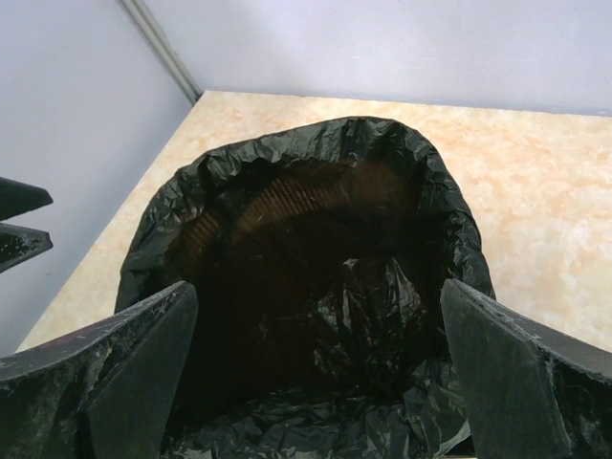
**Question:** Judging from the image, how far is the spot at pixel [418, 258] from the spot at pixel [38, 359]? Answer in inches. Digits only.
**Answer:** 13.9

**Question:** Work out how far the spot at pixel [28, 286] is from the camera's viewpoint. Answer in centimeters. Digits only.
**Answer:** 81.0

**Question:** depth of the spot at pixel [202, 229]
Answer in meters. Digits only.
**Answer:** 0.390

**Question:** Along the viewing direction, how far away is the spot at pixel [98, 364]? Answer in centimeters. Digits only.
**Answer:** 8.7

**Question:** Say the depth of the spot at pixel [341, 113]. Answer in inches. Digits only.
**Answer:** 31.7

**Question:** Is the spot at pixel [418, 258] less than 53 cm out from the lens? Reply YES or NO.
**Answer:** YES

